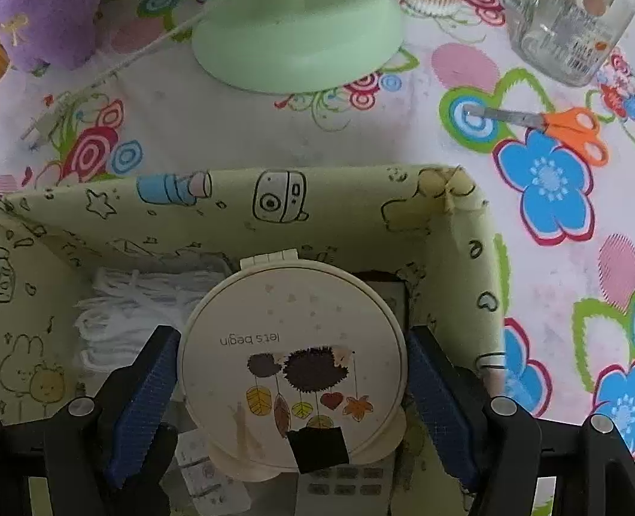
What distance separates the green patterned storage box at (234,199) from the camera?
a: 8cm
b: 11cm
c: 16cm
d: 6cm
=> b
What is the distance between the camera and the green fan at (301,30)?
a: 23cm
b: 48cm
=> a
what depth is the round cream case at (291,369) at
a: 7cm
b: 11cm
c: 3cm
d: 5cm
=> b
Compute the depth of pixel (276,334) in camera coordinates.
a: 25cm
b: 17cm
c: 8cm
d: 11cm
=> d
how far is the round cream case at (291,369) from the flowered tablecloth at (234,126) in real life
a: 18cm
b: 9cm
=> a
The purple plush toy at (37,1) — depth?
a: 19cm
b: 9cm
=> a
I want to know how far the flowered tablecloth at (234,126) is from the camera.
a: 23cm
b: 71cm
c: 40cm
=> a
which one closer to camera, pixel (342,244) or pixel (368,370)?
a: pixel (342,244)
b: pixel (368,370)
=> b
